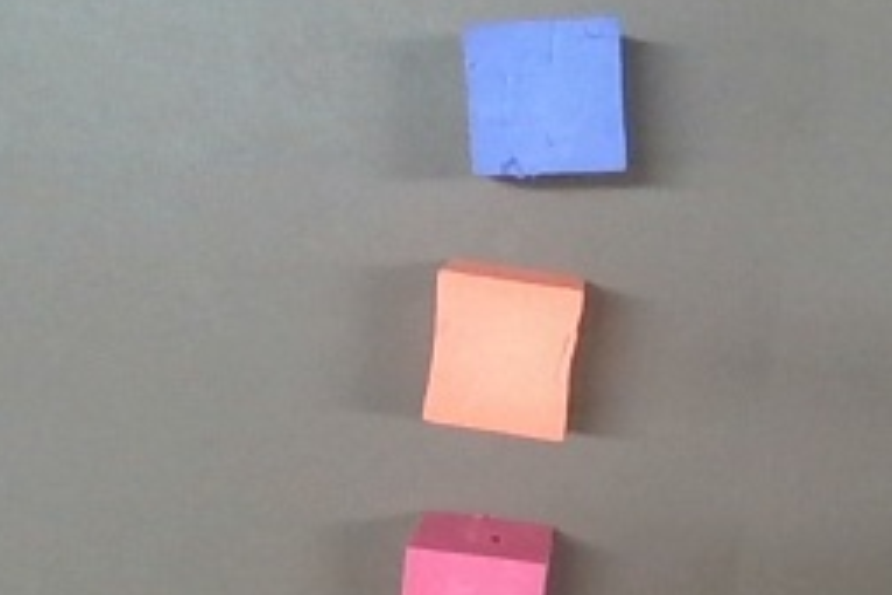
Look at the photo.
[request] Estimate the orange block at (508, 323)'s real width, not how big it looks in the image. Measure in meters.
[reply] 0.056 m
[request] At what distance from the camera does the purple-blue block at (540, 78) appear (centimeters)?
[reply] 53.1 cm
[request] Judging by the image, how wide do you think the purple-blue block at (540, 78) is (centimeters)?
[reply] 5.9 cm
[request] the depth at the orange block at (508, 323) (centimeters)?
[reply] 55.5 cm
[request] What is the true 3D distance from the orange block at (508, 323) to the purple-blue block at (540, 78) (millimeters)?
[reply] 97 mm
